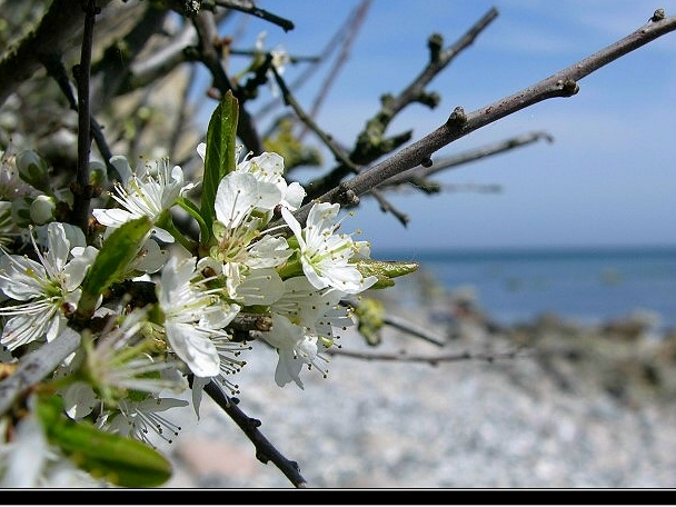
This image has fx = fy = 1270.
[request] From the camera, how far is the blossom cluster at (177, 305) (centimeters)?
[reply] 27.5 cm
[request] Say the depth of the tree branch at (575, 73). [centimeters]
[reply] 29.7 cm
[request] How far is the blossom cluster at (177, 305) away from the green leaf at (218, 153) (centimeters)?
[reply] 4.2 cm
